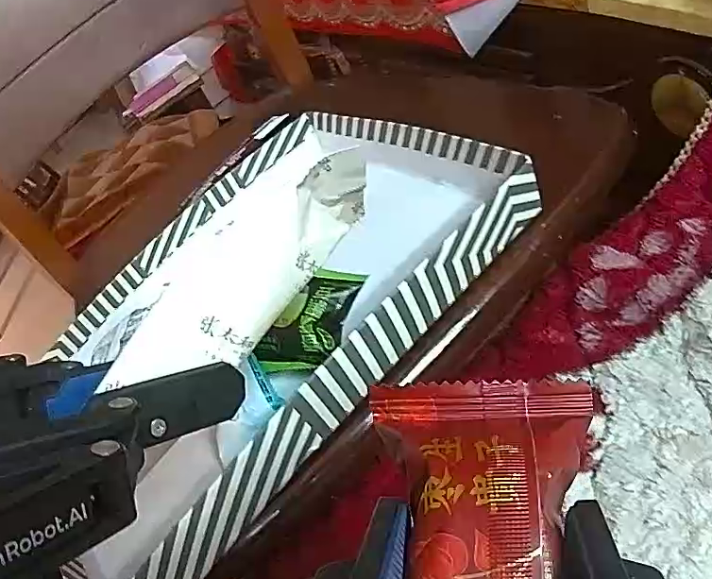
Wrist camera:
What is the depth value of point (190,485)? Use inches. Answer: 11.4 in
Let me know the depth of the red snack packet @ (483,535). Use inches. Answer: 3.8 in
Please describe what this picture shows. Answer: A robotic gripper holds a packaged item near a striped box of assorted packets, which rests on a dark brown wooden surface.
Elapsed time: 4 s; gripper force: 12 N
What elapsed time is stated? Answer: 4 s
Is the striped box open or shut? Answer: It is open.
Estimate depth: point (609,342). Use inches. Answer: 10.3 in
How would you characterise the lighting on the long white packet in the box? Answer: It is brightly lit and appears overexposed.
